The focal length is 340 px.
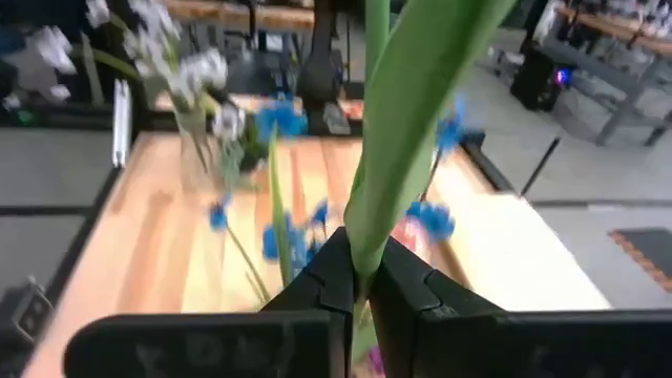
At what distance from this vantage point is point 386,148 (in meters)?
0.07

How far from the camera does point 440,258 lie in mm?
549

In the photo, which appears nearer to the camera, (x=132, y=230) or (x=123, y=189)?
(x=132, y=230)

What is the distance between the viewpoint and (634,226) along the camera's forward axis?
6.800ft

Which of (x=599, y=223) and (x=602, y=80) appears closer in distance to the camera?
(x=599, y=223)

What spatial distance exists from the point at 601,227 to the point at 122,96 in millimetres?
2469

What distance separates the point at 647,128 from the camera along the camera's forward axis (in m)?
3.11

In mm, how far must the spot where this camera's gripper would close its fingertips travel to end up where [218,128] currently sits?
327

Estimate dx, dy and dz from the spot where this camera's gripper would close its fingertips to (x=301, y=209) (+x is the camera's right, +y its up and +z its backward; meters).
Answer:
(-0.067, -0.023, -0.485)

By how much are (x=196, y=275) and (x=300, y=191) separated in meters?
0.24

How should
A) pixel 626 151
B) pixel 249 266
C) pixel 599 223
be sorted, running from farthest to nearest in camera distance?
pixel 626 151 → pixel 599 223 → pixel 249 266

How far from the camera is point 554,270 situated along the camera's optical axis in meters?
0.51

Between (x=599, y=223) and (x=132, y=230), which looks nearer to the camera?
(x=132, y=230)

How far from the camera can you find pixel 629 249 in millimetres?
1905

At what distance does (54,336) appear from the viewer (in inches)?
14.88

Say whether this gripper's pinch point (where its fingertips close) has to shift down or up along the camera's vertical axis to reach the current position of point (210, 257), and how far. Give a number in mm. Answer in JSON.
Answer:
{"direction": "down", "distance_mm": 85}

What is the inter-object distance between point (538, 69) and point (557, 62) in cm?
17.8

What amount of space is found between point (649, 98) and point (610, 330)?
4084 millimetres

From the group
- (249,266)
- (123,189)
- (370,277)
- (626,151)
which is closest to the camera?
(370,277)

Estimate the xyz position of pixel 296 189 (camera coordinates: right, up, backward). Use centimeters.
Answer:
(-6.9, -0.7, -63.1)

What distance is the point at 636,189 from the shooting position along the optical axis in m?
2.38

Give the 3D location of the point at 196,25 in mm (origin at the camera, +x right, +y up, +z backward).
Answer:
(-607, 708, -1495)

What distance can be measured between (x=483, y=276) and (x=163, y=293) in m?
0.43

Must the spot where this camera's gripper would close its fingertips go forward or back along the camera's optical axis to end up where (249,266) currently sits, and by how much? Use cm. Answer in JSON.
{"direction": "forward", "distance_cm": 36.8}

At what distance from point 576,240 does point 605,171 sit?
1.00 m

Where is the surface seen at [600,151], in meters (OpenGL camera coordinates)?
(2.173, 0.277, -2.746)

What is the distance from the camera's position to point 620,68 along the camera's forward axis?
109.13 inches
